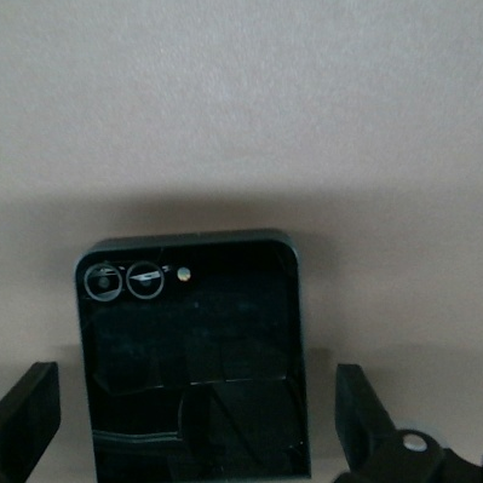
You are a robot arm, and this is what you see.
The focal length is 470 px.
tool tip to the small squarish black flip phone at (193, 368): 1.0 in
